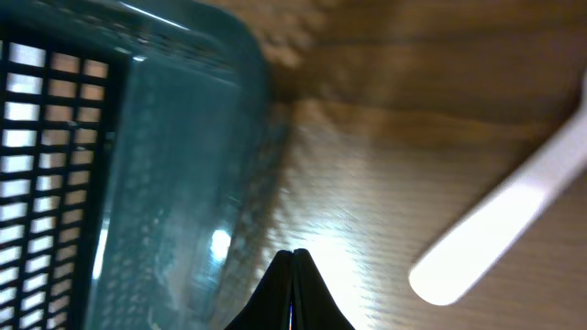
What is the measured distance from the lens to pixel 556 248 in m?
0.13

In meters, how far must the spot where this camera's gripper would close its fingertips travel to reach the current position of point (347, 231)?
0.07

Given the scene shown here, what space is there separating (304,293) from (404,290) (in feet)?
0.35

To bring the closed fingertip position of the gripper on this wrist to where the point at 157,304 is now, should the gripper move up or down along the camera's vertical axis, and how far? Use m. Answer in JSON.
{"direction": "down", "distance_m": 0.058}

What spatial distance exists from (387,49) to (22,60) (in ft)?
0.54

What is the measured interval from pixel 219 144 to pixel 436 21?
0.12 m

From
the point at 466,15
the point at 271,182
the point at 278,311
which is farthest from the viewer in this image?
the point at 271,182

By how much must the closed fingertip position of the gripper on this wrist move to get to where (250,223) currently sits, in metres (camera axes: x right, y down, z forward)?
(-0.022, -0.001, 0.074)

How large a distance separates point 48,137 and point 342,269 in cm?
16.8

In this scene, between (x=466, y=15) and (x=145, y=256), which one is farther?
(x=145, y=256)

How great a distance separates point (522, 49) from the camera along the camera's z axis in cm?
12.4

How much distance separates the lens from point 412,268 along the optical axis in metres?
0.15

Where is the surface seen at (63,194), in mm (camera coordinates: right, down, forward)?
(-132, 18, 171)

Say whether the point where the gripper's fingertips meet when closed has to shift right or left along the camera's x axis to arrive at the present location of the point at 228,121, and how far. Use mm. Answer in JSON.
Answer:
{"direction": "left", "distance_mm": 34}

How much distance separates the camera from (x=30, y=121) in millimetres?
143

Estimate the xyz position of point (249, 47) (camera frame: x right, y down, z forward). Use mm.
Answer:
(-22, -61, 155)

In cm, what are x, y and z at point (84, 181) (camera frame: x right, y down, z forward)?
(-12.4, 1.1, 17.8)

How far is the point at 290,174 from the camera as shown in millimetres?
159

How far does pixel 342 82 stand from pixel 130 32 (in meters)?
0.12

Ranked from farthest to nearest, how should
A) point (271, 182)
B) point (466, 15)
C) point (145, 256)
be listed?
point (145, 256) → point (271, 182) → point (466, 15)

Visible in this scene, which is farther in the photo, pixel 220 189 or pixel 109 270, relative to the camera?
pixel 109 270

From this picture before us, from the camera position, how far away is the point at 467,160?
13.6 cm

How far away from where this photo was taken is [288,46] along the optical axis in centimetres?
15.0

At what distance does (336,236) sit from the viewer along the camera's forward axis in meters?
0.16

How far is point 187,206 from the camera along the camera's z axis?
0.584 feet

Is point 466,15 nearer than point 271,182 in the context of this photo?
Yes

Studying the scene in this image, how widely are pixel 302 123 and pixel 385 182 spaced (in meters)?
0.05
